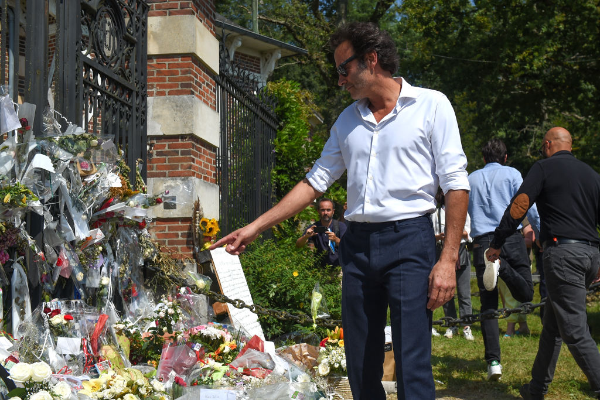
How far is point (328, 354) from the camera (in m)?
4.590
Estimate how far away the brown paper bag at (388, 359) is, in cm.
499.2
